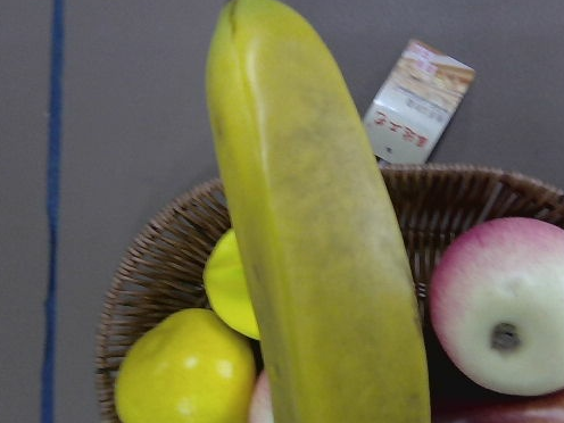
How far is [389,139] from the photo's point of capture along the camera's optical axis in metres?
0.31

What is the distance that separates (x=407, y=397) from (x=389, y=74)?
236 mm

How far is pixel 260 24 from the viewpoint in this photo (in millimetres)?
131

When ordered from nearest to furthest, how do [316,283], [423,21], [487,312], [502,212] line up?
[316,283] → [487,312] → [502,212] → [423,21]

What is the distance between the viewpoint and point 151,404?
0.26 meters

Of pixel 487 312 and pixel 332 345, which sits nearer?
pixel 332 345

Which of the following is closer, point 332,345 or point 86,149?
point 332,345

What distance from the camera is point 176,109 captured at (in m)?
0.35

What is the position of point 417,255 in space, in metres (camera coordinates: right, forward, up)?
(0.079, 0.304, -0.026)

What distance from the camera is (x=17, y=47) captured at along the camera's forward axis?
377 mm

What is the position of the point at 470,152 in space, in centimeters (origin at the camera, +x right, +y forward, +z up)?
(11.1, 30.7, 3.5)

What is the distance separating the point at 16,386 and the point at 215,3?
0.29 m

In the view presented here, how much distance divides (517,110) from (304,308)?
0.24 m

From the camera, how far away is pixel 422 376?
4.83 inches

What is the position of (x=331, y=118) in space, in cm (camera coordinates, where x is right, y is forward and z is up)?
(1.2, 12.8, 2.3)

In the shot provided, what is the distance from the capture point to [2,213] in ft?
1.24

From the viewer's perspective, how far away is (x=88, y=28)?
365 mm

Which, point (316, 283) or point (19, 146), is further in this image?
point (19, 146)

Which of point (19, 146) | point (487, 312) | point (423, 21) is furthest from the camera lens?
point (19, 146)

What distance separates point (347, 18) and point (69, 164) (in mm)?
208

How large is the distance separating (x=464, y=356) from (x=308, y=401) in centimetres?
13.0

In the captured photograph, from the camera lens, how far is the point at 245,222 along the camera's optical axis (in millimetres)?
132

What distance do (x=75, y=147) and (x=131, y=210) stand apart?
0.197ft
